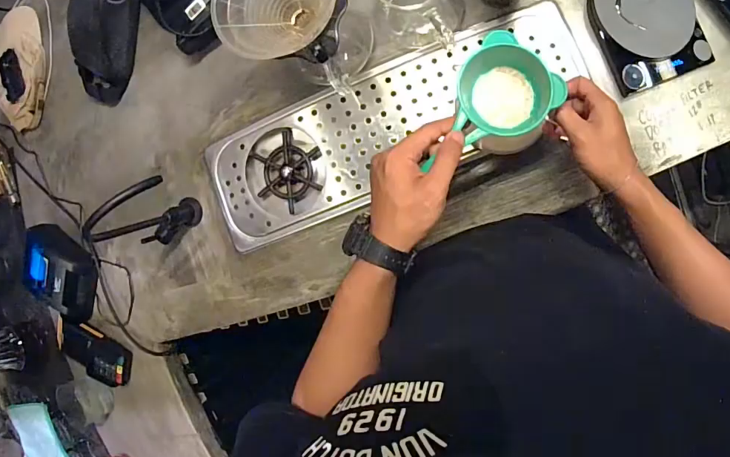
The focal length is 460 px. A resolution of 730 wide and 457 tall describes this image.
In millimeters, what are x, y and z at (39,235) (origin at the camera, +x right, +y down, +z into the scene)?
(-643, 43, 727)

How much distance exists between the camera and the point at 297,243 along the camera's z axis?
607 millimetres

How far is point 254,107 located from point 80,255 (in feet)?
1.399

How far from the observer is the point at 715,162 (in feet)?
3.651

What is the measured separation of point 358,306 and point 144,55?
55.2 cm

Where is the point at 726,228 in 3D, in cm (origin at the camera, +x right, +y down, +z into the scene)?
(120.9, 5.2, 119.5)

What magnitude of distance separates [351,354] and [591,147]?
294 millimetres

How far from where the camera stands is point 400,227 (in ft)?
1.289

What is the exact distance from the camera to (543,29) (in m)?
0.503

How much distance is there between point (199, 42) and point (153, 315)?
433mm

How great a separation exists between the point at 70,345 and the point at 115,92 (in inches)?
19.37

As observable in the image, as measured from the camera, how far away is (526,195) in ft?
1.749

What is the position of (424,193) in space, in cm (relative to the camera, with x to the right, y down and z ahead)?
(4.9, -2.9, 37.9)

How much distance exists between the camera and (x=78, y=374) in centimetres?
74.7

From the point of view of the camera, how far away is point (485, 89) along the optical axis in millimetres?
440

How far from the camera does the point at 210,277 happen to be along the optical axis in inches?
25.77

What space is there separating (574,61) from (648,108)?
0.380ft

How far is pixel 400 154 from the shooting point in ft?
1.270
